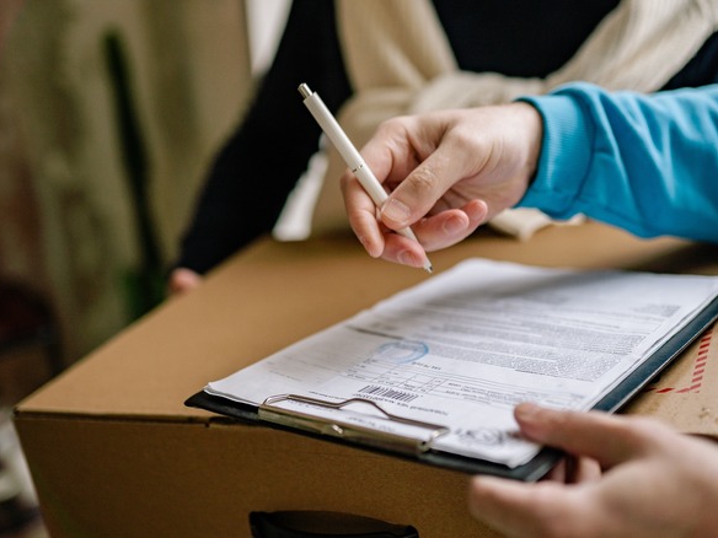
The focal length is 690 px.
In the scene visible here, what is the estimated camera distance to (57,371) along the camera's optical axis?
4.48 ft

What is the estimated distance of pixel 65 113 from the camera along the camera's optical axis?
1388 mm

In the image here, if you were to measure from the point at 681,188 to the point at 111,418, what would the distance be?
44cm

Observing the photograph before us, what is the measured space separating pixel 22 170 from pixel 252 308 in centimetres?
104

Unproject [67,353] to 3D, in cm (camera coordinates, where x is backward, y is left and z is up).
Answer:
(-156, 64, -19)

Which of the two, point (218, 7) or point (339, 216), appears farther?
point (218, 7)

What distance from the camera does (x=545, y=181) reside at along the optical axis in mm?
522

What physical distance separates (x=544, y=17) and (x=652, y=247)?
303mm

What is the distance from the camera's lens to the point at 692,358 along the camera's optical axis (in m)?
0.38

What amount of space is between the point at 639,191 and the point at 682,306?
0.13m

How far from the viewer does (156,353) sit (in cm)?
51

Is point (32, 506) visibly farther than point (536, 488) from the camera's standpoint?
Yes

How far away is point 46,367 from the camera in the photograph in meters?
1.47

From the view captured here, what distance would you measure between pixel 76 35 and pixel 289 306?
104 cm

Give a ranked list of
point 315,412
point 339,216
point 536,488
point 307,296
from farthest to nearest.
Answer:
point 339,216
point 307,296
point 315,412
point 536,488

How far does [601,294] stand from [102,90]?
1180 millimetres

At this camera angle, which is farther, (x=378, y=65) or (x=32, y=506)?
(x=32, y=506)

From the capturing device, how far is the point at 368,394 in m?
0.36

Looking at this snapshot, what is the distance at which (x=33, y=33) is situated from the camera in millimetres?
1345

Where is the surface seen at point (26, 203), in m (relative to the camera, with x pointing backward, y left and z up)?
(-1.43, 0.67, 0.13)

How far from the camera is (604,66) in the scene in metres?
0.67

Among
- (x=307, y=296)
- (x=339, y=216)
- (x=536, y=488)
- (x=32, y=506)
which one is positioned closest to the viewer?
(x=536, y=488)

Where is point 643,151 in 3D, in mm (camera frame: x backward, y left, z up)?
(-514, -215, 89)
